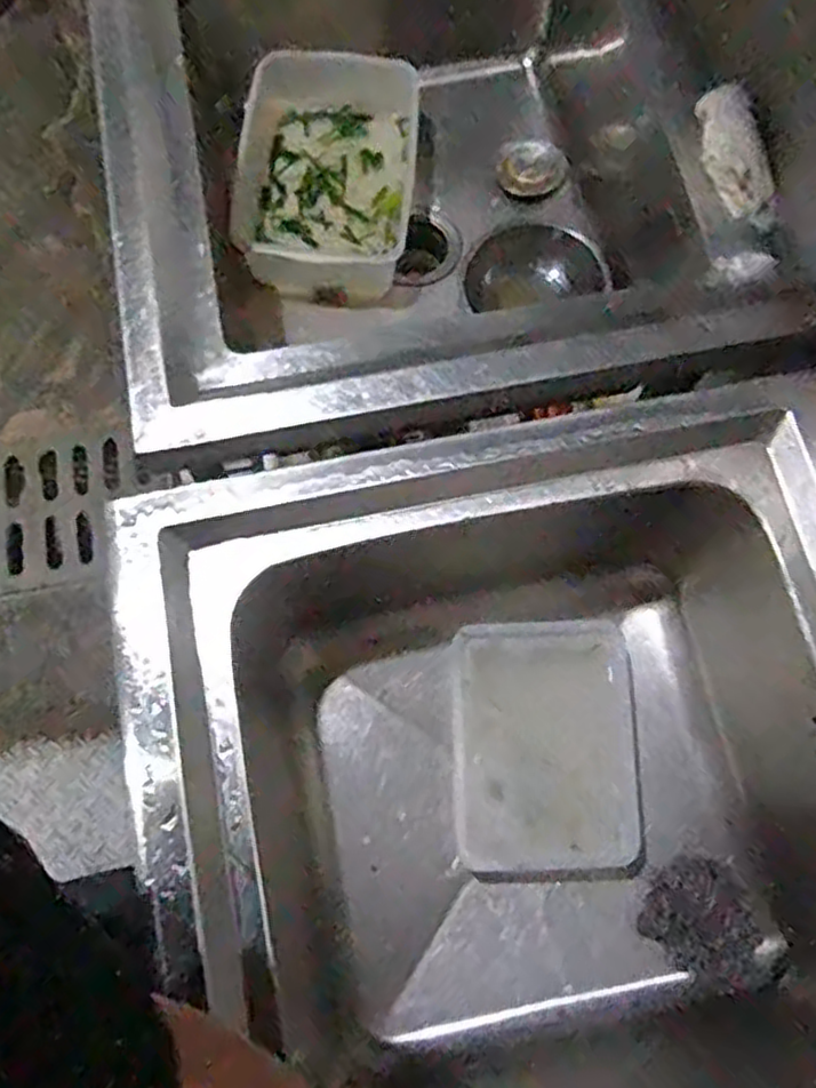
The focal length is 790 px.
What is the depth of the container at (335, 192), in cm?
87.4
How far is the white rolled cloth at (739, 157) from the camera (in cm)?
66.0
